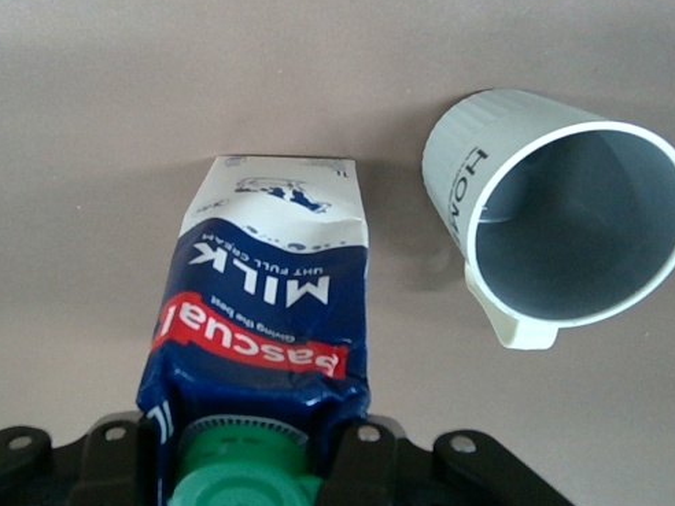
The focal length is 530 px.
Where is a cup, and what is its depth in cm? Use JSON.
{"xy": [559, 218], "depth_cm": 26.4}
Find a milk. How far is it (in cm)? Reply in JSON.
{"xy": [264, 314], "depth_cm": 14.3}
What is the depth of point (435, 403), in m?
0.339
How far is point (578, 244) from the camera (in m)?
0.244
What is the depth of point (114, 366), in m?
0.337
